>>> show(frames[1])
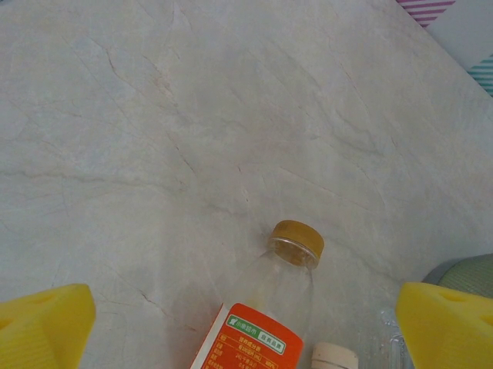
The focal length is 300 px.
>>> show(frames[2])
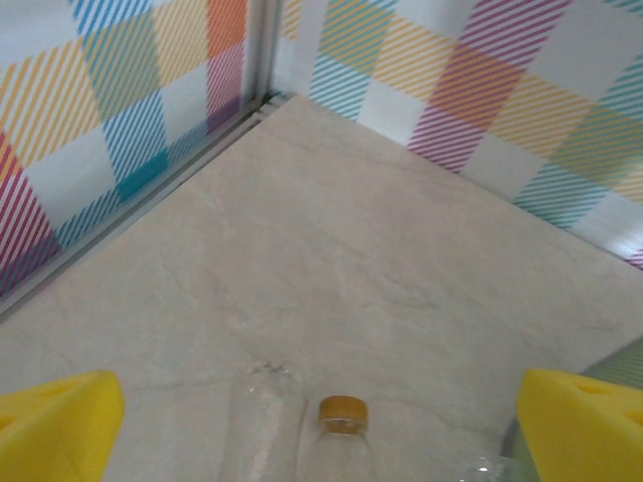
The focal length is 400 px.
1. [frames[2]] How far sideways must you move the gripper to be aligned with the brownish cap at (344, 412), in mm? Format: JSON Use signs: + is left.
{"left_mm": -22}
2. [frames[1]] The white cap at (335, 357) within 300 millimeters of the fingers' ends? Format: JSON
{"estimate": true}
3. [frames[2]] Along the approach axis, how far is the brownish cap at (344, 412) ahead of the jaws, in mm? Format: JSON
{"estimate_mm": 149}
